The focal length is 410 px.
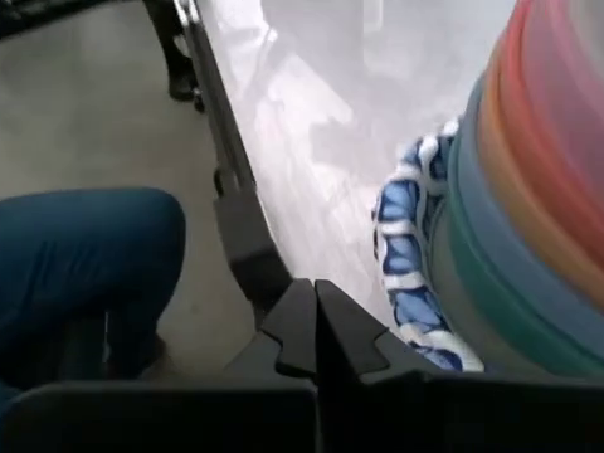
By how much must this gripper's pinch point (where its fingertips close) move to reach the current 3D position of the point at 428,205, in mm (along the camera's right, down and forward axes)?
(62, -29, 102)

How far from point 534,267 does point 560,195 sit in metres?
0.03

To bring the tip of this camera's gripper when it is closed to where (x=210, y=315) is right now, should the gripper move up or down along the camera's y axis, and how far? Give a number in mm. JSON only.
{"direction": "down", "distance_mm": 179}

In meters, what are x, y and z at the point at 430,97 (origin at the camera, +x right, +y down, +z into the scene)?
(0.118, -0.119, 0.391)

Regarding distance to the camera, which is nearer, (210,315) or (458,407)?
(458,407)

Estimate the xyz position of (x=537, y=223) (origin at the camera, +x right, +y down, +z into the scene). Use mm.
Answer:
(73, -1, 135)

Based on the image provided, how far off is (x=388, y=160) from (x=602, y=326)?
0.23 metres

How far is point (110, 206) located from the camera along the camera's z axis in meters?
0.47

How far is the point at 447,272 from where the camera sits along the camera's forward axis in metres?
0.19

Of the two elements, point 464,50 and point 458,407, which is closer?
point 458,407

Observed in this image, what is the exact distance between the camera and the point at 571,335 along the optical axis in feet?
0.44

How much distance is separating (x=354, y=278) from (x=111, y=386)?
0.806ft

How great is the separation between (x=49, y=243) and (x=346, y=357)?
0.46 m

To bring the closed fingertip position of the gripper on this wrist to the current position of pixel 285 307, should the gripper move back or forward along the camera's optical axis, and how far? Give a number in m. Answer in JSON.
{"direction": "back", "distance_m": 0.024}

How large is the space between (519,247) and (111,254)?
43.6 centimetres

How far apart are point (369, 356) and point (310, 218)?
0.819 ft

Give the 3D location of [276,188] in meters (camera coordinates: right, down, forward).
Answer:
(-0.022, -0.032, 0.340)

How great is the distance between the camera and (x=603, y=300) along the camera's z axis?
0.13 m

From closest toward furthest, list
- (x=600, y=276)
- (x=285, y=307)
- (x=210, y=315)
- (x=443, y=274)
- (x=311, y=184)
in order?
(x=285, y=307) → (x=600, y=276) → (x=443, y=274) → (x=311, y=184) → (x=210, y=315)

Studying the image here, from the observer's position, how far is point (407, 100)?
393 mm

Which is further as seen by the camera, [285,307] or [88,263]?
[88,263]

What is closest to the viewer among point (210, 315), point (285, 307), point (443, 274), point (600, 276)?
point (285, 307)

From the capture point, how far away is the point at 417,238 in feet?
0.66

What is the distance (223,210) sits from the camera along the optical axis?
22.1 cm

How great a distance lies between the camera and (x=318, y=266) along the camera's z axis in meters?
0.28

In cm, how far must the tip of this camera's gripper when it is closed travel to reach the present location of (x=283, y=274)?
10.5

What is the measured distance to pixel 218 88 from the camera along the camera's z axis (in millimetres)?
387
